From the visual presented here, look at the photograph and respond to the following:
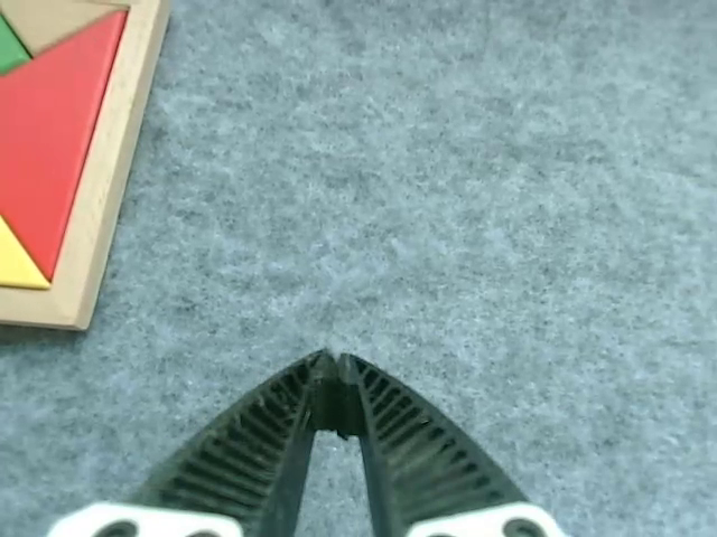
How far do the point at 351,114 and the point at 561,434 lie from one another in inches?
4.79

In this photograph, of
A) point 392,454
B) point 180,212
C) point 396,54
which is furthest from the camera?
point 396,54

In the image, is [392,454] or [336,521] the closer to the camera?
[392,454]

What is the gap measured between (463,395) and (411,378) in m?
0.016

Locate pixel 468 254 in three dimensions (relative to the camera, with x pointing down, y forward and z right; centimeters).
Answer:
(-0.5, 16.1, 3.1)

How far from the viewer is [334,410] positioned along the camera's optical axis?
0.114m

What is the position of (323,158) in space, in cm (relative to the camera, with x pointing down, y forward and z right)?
(-3.7, 16.9, -1.6)

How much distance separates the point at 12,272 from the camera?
14.2 cm

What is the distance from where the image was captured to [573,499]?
140 millimetres

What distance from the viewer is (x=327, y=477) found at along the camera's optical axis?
0.139m

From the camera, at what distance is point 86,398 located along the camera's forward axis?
0.142 m

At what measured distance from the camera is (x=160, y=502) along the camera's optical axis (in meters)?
0.077

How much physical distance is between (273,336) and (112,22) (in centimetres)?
11.9

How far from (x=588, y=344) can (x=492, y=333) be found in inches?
1.15

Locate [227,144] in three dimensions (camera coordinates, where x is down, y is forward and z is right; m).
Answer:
(-0.041, 0.169, -0.048)

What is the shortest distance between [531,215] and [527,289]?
0.026 meters

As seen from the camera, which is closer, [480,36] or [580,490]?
[580,490]

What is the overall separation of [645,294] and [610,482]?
58mm

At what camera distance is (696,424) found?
14.7cm

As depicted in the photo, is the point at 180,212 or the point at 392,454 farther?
the point at 180,212

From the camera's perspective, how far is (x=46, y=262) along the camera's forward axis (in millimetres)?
144

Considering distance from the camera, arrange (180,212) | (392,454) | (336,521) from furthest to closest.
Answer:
(180,212)
(336,521)
(392,454)

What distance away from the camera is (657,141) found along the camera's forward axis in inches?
6.99
